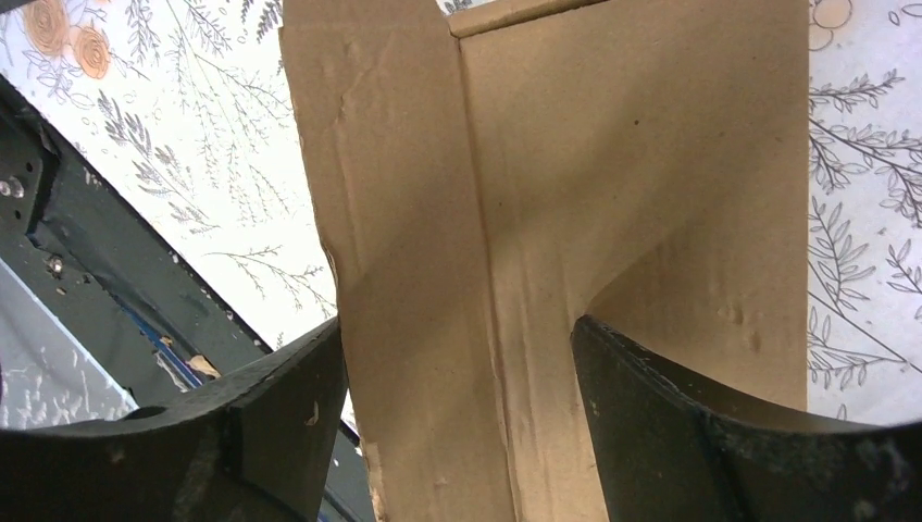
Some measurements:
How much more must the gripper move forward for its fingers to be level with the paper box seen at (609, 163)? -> Approx. 2.6cm
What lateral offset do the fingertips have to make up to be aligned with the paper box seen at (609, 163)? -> Right 4.2cm
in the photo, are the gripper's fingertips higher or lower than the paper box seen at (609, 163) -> Lower
